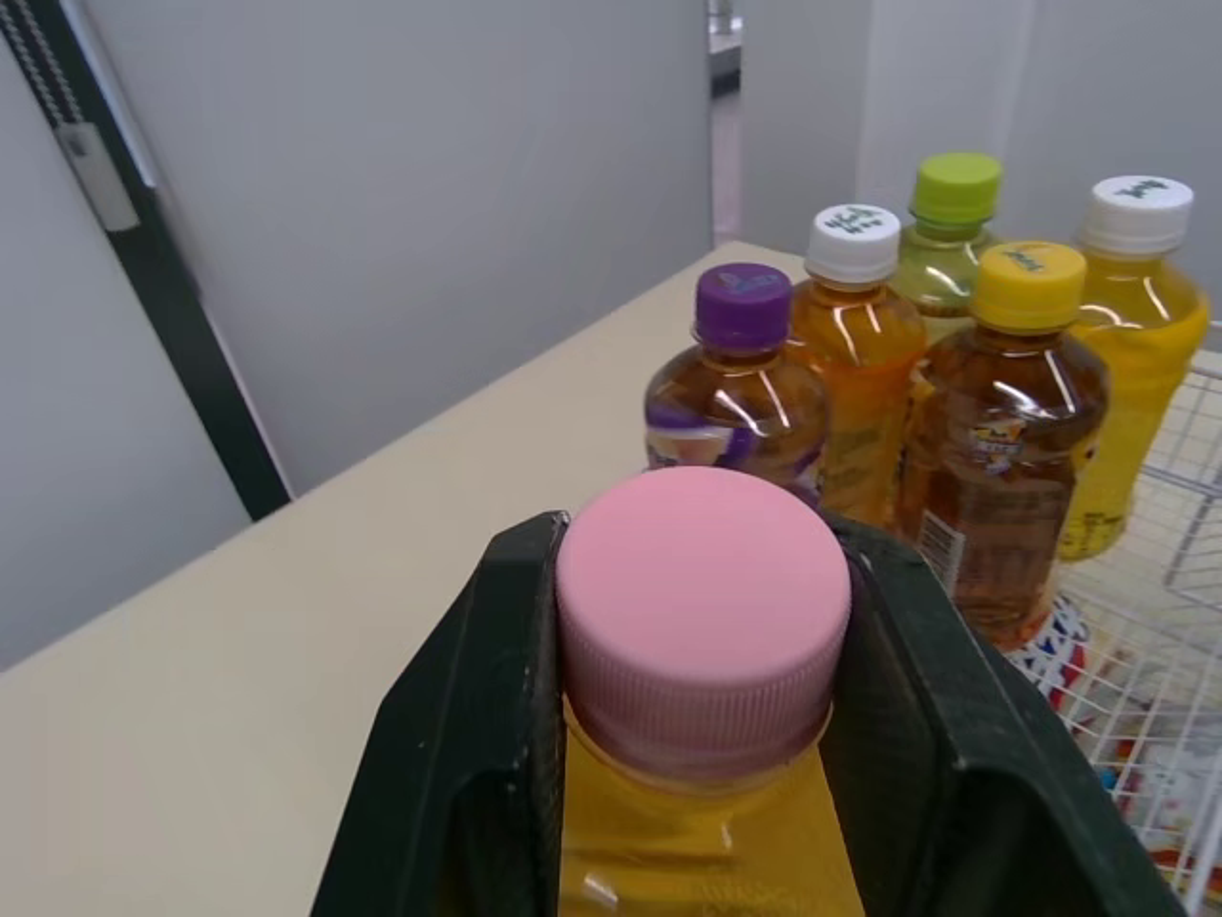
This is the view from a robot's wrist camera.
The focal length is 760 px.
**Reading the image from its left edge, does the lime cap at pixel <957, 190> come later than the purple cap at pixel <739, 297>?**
yes

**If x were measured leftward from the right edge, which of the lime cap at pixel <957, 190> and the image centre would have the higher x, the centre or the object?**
the centre

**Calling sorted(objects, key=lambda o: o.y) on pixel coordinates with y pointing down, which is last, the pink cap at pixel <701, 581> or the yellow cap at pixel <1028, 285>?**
the pink cap

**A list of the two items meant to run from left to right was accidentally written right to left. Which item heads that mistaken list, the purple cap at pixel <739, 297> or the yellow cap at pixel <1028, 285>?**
the yellow cap

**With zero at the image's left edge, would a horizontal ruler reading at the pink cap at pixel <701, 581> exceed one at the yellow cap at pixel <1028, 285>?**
no

